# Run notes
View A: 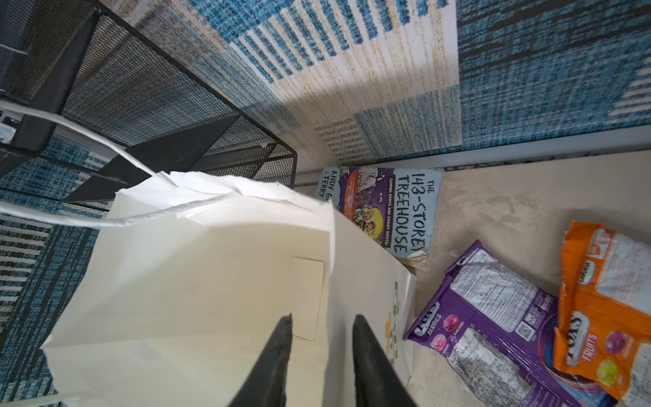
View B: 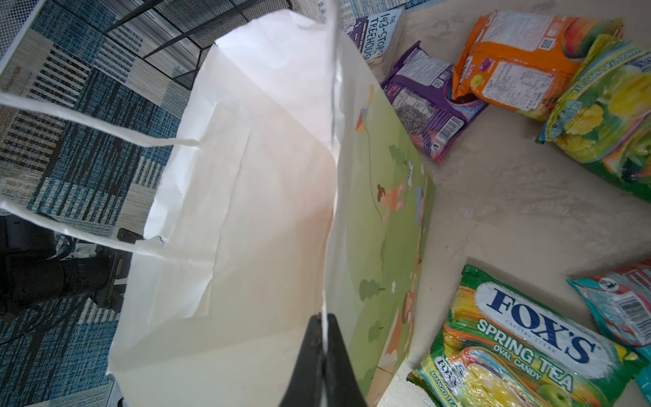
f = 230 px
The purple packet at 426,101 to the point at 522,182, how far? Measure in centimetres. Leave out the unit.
15.2
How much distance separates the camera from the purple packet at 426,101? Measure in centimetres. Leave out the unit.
32.3
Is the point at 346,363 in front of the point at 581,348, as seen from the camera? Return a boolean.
True
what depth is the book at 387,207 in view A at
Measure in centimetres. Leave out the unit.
32.7
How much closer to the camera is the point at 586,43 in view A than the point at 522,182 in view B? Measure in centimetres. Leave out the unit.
7.1
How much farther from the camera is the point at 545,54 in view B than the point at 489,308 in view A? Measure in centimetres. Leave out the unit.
3.7
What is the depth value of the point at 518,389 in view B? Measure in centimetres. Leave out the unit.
20.5
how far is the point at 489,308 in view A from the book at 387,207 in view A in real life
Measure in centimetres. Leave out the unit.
15.3
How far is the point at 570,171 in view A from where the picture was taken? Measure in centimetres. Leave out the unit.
25.9
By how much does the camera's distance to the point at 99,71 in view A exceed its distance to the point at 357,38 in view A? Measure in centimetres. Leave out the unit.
8.8
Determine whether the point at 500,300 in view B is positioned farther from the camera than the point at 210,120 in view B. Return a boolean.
True
